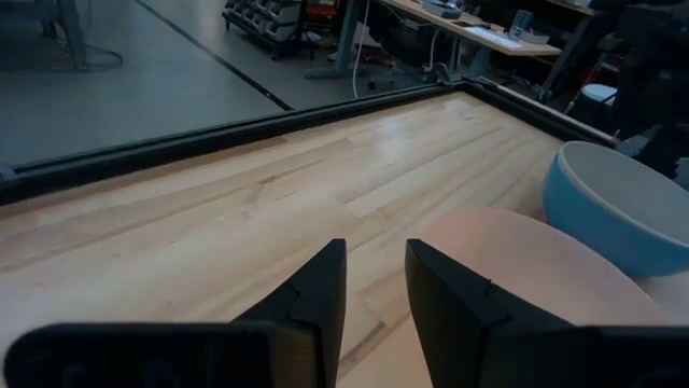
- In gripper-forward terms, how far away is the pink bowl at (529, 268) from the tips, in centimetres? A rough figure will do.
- Estimated 17 centimetres.
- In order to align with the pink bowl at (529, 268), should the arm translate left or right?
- That's right.
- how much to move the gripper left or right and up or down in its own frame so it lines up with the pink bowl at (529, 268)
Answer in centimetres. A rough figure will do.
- Go 15 centimetres to the right and 11 centimetres down.
